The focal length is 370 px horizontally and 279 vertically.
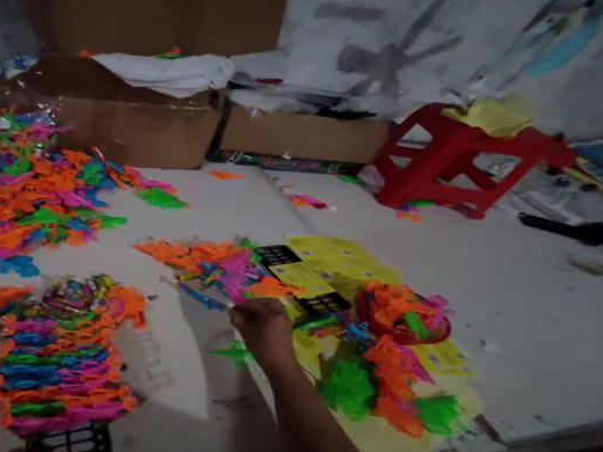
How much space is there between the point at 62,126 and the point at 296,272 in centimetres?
60.6

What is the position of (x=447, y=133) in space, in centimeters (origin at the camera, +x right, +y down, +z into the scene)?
(32.7, -29.4, 107.1)

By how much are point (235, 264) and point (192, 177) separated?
418 mm

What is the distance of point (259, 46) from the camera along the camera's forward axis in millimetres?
842

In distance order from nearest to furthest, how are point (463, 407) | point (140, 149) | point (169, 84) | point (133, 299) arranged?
1. point (133, 299)
2. point (463, 407)
3. point (169, 84)
4. point (140, 149)

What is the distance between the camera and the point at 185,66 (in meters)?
0.687

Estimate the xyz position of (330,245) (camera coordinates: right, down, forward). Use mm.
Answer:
(55, 58, 857)

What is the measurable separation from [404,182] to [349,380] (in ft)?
2.610

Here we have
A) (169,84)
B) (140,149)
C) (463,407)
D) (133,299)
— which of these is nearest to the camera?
(133,299)

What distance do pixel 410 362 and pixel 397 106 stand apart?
0.898 meters

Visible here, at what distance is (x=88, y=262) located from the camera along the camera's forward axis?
0.551 metres

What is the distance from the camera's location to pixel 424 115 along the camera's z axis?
44.48 inches

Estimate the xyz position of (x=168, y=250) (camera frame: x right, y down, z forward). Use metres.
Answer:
(-0.231, 0.057, 0.625)

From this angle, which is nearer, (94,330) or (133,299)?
(94,330)

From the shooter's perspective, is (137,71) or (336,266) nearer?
(137,71)

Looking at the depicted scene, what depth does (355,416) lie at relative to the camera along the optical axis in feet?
1.618

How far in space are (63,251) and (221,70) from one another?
0.568 meters

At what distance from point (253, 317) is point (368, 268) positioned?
15.95 inches

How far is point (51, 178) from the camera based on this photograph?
591 mm

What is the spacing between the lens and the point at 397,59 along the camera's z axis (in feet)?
4.394

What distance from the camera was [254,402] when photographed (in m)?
0.465

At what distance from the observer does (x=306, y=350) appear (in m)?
0.567

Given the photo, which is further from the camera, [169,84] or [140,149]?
[140,149]
